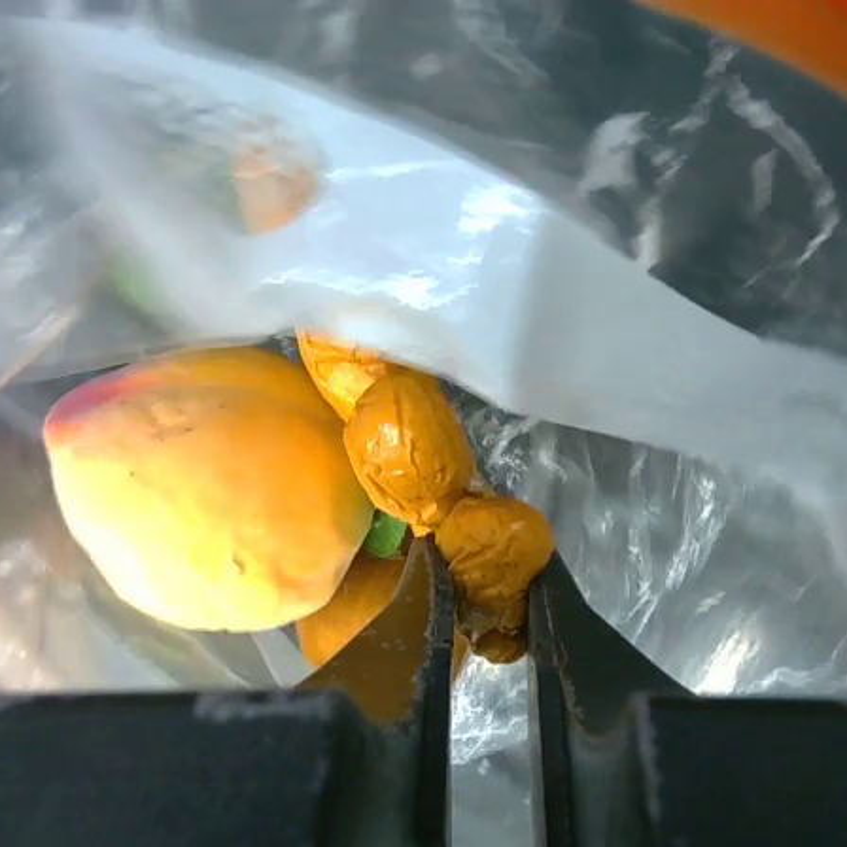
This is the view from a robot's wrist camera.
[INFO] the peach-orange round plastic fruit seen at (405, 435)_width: 2.6 centimetres
